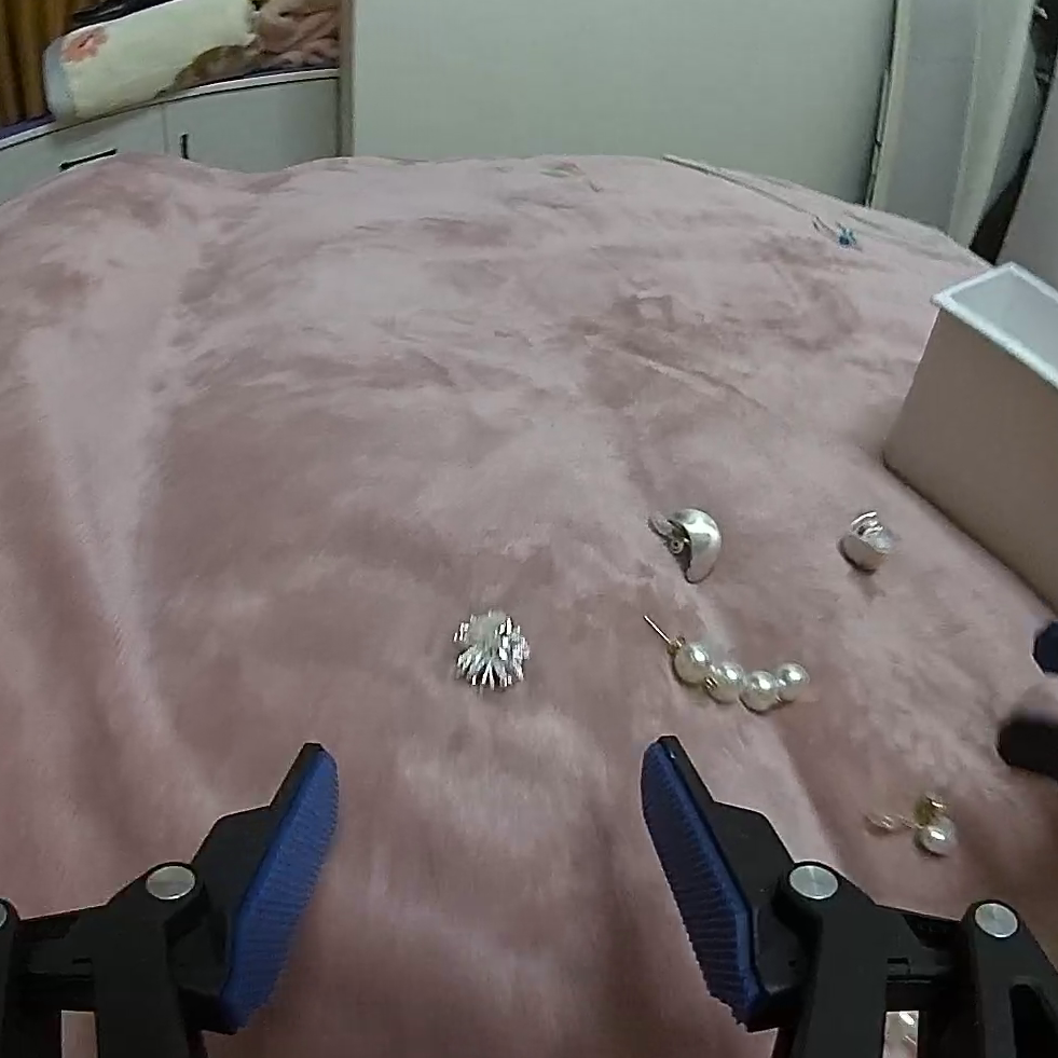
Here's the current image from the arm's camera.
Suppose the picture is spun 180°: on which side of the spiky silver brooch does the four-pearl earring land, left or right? left
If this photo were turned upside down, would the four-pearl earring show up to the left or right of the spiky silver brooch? left
